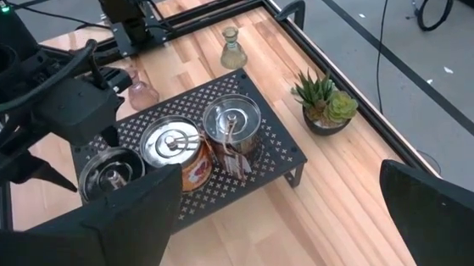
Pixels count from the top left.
Operator: distance from camera to the black perforated tray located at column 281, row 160?
Robot: 42.1 cm
